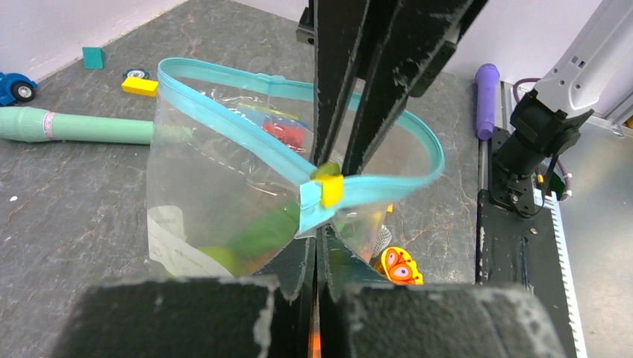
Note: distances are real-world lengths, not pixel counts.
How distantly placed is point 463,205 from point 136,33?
67.5cm

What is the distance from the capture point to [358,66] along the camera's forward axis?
0.410 feet

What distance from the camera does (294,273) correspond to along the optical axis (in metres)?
0.080

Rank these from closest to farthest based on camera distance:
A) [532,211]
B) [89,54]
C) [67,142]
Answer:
1. [67,142]
2. [532,211]
3. [89,54]

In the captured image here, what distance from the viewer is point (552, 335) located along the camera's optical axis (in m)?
0.030

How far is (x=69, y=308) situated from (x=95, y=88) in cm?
35.5

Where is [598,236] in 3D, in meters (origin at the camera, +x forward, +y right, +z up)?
(0.492, 0.426, -0.086)

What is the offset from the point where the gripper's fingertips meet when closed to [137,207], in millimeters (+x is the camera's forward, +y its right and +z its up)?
(242, -222, -15)

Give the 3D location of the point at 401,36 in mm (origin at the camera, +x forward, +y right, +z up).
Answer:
(111, 28, 50)

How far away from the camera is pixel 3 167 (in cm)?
39.4

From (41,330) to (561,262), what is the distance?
61.4cm

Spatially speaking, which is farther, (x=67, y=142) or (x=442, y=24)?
(x=67, y=142)

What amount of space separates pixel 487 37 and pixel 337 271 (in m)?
0.790

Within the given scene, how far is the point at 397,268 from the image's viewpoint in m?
0.365

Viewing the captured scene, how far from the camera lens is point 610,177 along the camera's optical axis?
59.1 cm

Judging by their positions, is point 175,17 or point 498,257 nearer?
point 498,257

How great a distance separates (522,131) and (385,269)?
314mm

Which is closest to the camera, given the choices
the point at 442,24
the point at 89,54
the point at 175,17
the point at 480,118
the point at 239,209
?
the point at 442,24

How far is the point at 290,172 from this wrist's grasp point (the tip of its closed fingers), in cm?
2.6

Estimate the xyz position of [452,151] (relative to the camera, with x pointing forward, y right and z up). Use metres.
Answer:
(0.566, 0.230, 0.051)

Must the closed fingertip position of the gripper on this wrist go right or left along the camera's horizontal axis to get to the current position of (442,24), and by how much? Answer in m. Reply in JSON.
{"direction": "right", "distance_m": 0.041}

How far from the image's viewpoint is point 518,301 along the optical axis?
0.032 m

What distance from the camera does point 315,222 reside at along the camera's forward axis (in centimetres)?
12.1

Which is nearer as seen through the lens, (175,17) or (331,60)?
(331,60)

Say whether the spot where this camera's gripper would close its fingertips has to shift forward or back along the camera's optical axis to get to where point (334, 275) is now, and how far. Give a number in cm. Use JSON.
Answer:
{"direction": "back", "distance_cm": 7.1}

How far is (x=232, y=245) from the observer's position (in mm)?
192

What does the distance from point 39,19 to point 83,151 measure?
0.815ft
